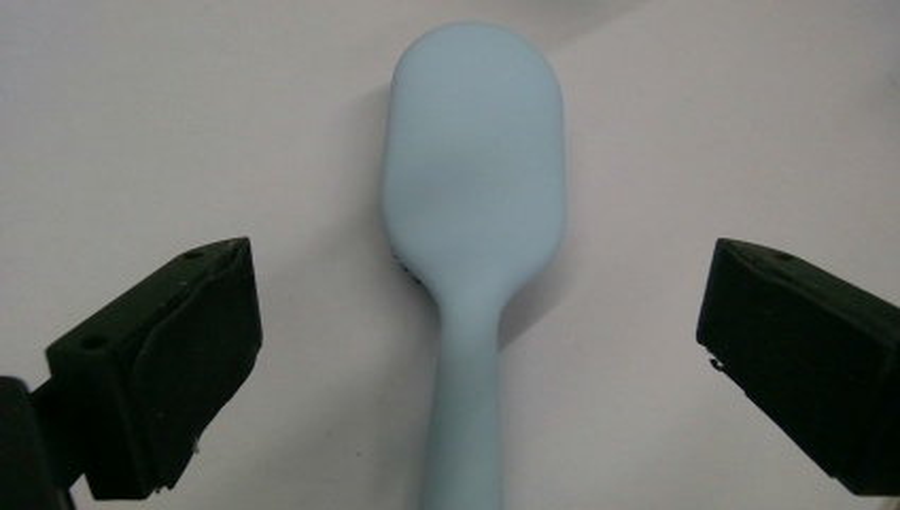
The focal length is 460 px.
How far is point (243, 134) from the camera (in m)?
0.208
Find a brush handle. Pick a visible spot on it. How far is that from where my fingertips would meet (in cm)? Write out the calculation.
Where the fingertips would meet: pixel (491, 281), depth ≈ 11.2 cm
Brush handle: pixel (463, 479), depth ≈ 14.2 cm
Forward = object depth − fingertip depth = 14.2 − 11.2 = 3.0 cm
Right of the fingertips ≈ -0.6 cm
Down from the fingertips ≈ 6.3 cm
Straight-line distance = √(forward² + right² + down²) = √(3.0² + (-0.6)² + 6.3²) = 7.0 cm
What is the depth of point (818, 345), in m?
0.068
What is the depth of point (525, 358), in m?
0.185
